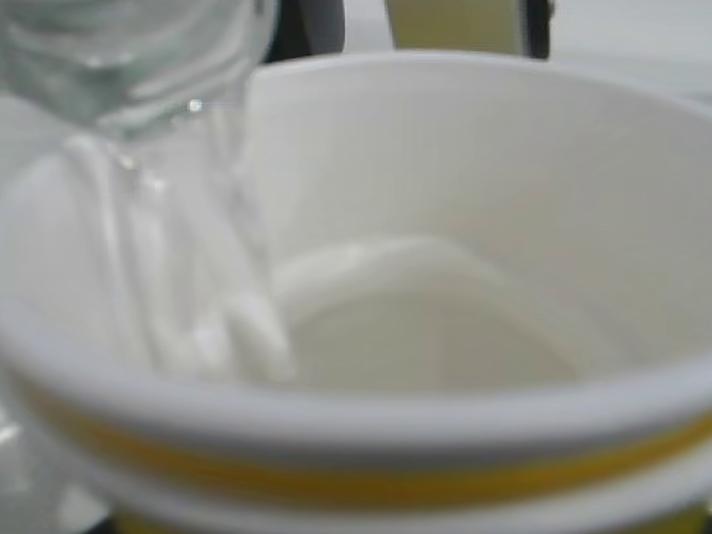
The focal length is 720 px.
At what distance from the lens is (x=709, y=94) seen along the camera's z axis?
314 mm

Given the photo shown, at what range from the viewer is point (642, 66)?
343 millimetres

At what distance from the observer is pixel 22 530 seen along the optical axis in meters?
0.160

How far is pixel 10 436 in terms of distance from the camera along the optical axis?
18.1 cm

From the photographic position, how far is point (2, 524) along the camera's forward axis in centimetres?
16.2

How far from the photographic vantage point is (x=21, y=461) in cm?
17.4

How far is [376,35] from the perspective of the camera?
38.9cm

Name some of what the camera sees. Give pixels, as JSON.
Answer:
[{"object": "cup", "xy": [418, 470]}]

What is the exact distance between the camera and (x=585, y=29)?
0.386 m
